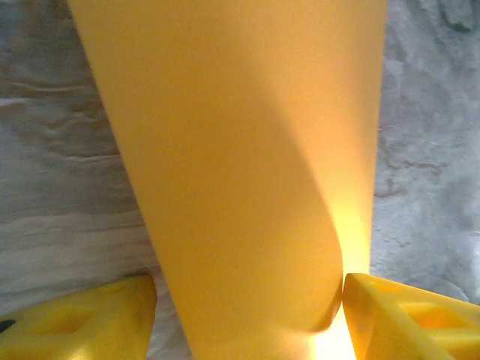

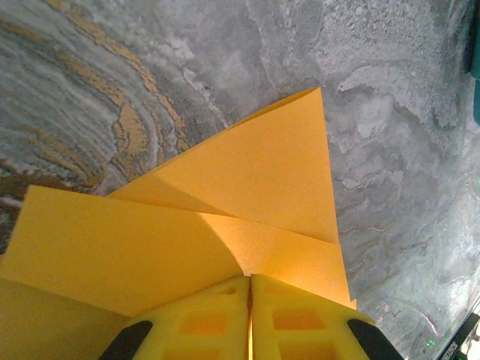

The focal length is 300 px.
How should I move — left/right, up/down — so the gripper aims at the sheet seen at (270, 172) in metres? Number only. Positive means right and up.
[0.006, 0.037]
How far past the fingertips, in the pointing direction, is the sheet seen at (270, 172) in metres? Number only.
0.008
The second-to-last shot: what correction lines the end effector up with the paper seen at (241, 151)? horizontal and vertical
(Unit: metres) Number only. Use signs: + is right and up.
[-0.002, 0.041]
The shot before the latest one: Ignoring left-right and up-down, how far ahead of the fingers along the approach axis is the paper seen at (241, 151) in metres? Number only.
0.017
